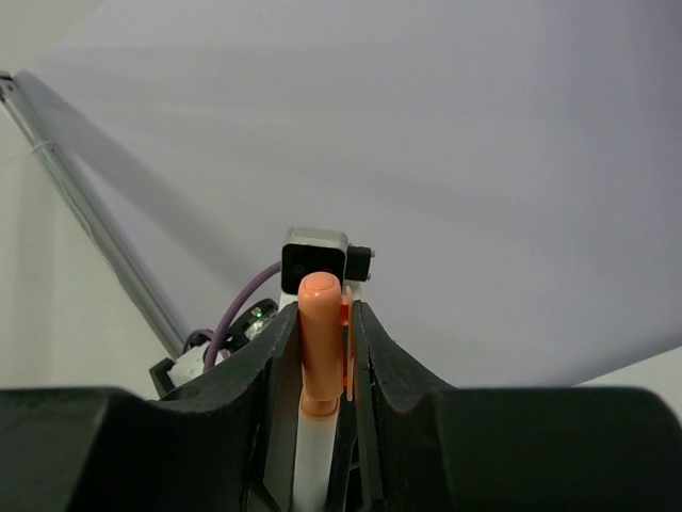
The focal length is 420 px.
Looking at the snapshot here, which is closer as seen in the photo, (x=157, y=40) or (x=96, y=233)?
(x=157, y=40)

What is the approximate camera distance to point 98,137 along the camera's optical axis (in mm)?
747

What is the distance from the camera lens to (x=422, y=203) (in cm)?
67.2

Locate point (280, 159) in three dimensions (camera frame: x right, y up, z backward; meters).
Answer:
(-0.102, 0.163, -0.690)

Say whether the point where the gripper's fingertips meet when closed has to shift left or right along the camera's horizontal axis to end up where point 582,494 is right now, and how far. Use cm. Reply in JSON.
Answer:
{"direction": "right", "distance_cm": 2.2}

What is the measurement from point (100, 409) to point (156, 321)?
0.866 meters

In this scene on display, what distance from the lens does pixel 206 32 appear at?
654 millimetres

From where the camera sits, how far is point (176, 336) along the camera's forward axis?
2.702 feet

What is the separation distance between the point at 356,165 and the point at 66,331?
0.745 metres

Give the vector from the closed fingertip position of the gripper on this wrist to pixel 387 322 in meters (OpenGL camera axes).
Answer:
(0.083, -0.093, -0.597)

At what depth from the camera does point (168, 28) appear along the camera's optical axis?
2.179ft

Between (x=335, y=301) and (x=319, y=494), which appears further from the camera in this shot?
(x=319, y=494)

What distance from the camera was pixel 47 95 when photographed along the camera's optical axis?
75.1 cm

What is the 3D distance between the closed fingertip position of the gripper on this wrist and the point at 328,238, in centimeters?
12.9

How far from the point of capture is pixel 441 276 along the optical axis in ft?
2.308

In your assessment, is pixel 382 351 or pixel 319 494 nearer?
pixel 382 351

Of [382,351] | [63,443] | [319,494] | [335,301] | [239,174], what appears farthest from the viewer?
[239,174]

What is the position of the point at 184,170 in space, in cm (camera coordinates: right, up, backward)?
(-27.4, 15.4, -72.6)

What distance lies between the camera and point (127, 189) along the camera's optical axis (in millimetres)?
763

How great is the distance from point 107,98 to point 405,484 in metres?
0.844

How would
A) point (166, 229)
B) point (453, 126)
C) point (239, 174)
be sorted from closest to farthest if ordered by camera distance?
point (453, 126)
point (239, 174)
point (166, 229)

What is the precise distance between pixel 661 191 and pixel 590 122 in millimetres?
147

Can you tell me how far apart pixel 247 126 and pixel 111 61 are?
0.864ft

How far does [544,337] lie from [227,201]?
0.586 meters

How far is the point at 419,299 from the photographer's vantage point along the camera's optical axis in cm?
72.2

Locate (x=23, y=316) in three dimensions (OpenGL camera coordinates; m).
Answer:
(-0.713, -0.128, -0.930)

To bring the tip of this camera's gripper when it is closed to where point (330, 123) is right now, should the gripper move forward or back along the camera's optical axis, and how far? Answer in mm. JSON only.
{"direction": "forward", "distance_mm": 509}
